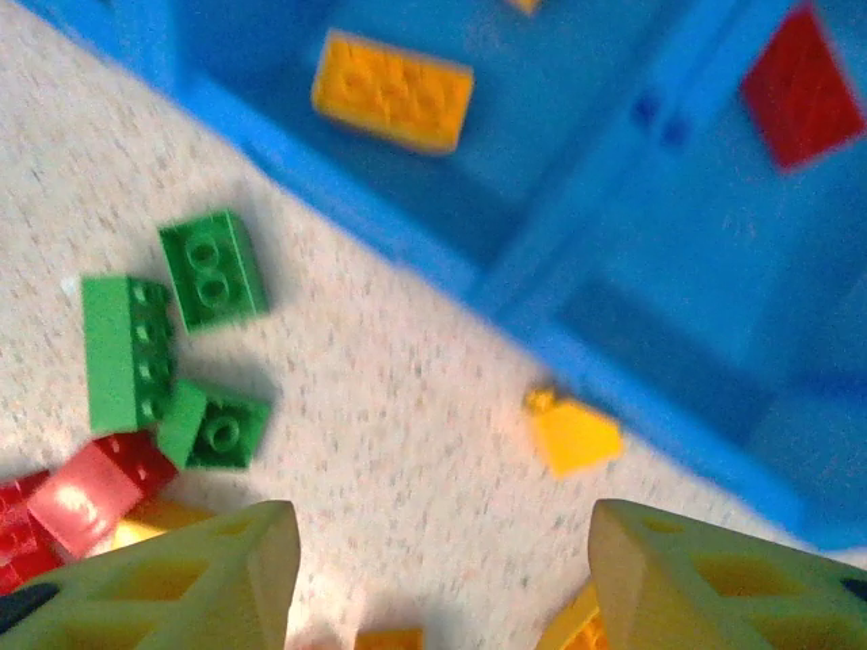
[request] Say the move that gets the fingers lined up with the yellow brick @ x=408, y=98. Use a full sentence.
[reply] In the plane at right angles to the fingers, the tool must move to align with the yellow brick @ x=408, y=98 by 0.5 in to the left and 2.4 in up.
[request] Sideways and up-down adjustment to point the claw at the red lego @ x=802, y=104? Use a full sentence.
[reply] The horizontal and vertical correction to target the red lego @ x=802, y=104 is 6.4 in to the right and 2.3 in up.
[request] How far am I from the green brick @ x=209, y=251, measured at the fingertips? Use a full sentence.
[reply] From the fingertips, the distance to the green brick @ x=209, y=251 comes to 7.2 in.
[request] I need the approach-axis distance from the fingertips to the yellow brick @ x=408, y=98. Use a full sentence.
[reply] The along-axis distance from the fingertips to the yellow brick @ x=408, y=98 works out to 7.0 in.
